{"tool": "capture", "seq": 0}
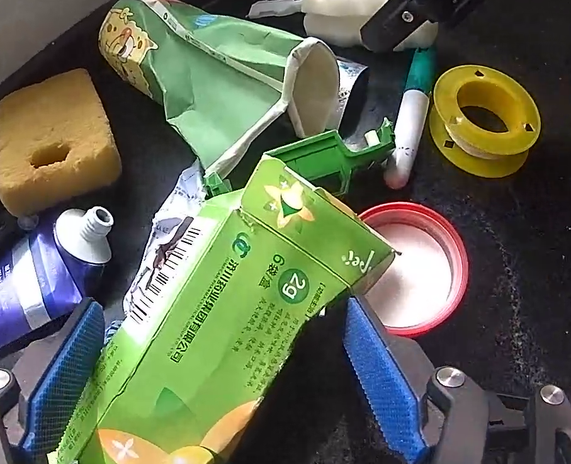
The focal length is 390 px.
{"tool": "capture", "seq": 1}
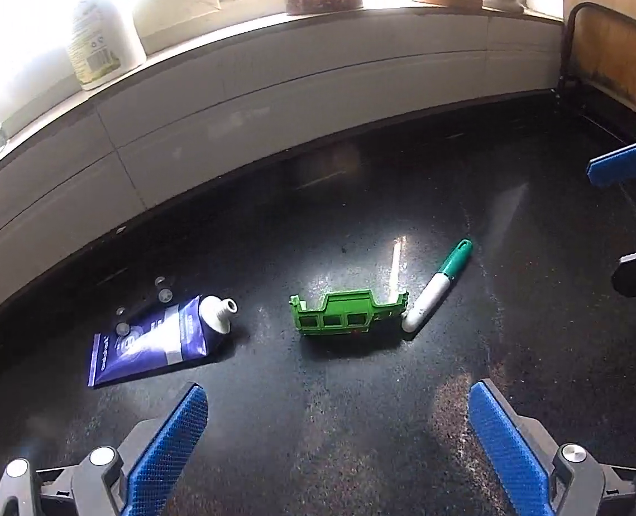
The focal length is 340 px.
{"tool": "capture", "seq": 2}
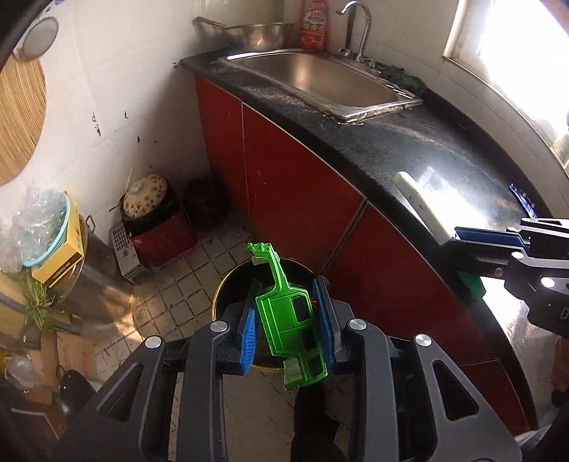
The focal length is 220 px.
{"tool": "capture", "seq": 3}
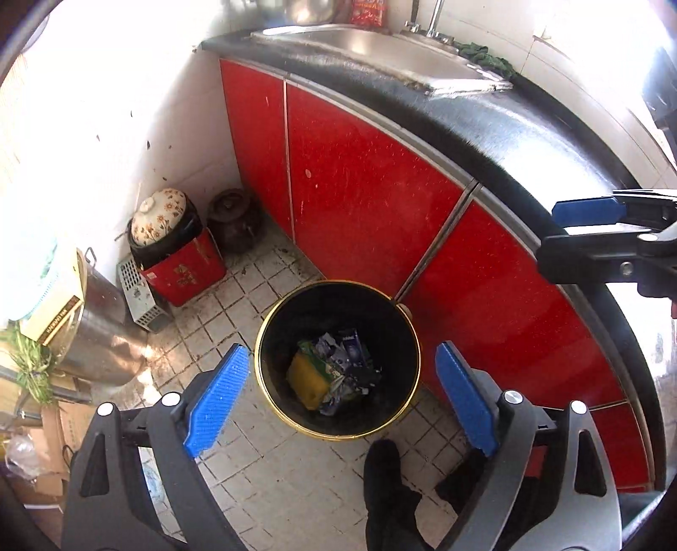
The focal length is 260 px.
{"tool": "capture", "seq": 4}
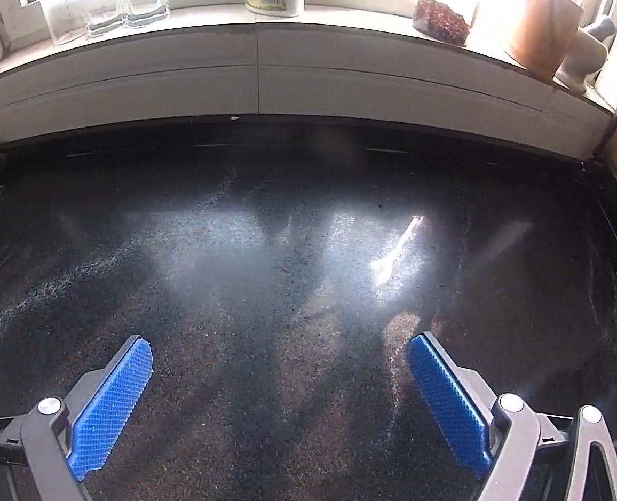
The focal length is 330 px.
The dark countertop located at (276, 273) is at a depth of 33.2 cm.
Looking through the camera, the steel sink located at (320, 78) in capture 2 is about 62.8 cm away.
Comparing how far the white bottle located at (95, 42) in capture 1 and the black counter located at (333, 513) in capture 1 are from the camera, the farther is the white bottle.
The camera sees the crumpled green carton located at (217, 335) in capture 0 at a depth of 9.9 cm.
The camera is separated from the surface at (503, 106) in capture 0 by 16.7 cm.
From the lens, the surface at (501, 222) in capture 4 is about 41.0 cm away.
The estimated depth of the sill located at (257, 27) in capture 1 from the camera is 25.9 cm.
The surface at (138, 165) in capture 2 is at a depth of 76.8 cm.
